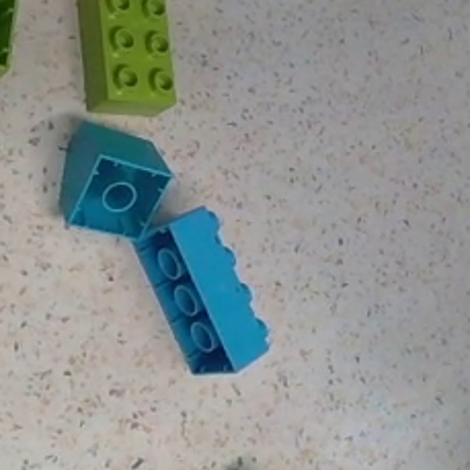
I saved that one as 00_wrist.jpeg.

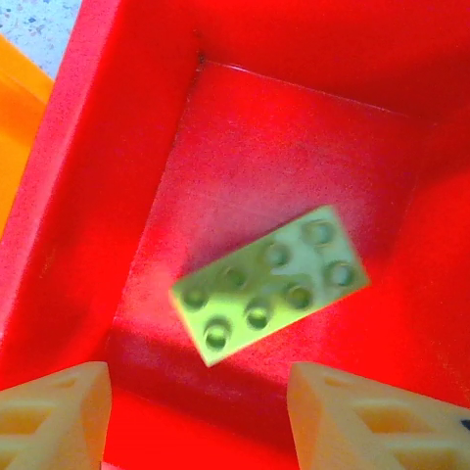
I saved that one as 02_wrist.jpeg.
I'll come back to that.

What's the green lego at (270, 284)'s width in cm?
3.1 centimeters
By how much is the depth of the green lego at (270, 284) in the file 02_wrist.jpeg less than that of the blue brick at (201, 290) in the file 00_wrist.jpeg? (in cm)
17.3 centimeters
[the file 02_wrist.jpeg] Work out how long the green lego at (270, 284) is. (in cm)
6.3 centimeters
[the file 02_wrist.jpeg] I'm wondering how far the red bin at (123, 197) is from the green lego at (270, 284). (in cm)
5.8 centimeters
